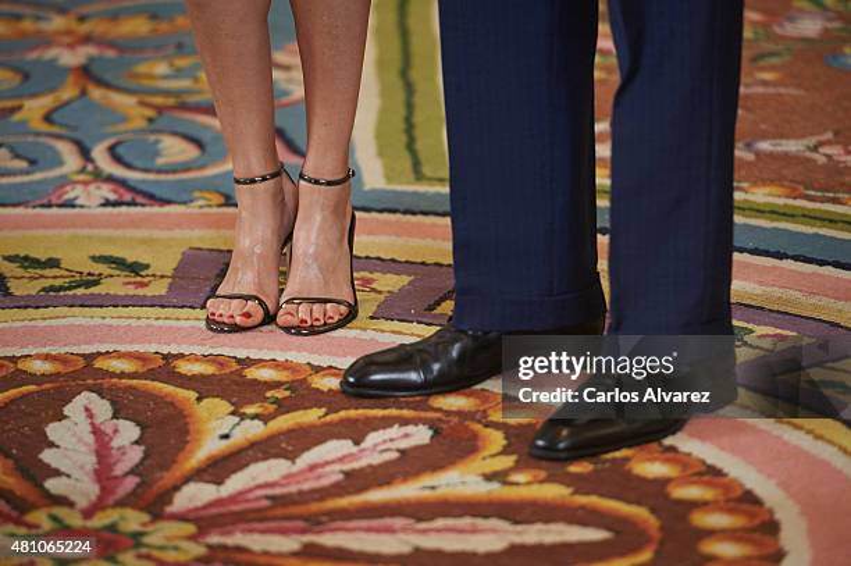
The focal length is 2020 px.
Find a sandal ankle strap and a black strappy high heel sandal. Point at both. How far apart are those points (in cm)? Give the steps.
Sandal ankle strap: at (326, 181), depth ≈ 245.3 cm
Black strappy high heel sandal: at (248, 296), depth ≈ 242.0 cm
Gap in the image plane ≈ 16.7 cm
Depth gap = 245.3 − 242.0 = 3.3 cm
Straight-line distance = √(gap in the image plane² + depth gap²) = √(16.7² + 3.3²) = 17.0 cm
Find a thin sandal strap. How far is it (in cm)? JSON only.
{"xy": [319, 301], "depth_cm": 241.9}
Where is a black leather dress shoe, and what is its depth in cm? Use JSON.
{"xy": [435, 363], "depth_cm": 221.0}
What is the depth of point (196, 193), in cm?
290.1
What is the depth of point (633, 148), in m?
2.054
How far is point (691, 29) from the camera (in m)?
2.005
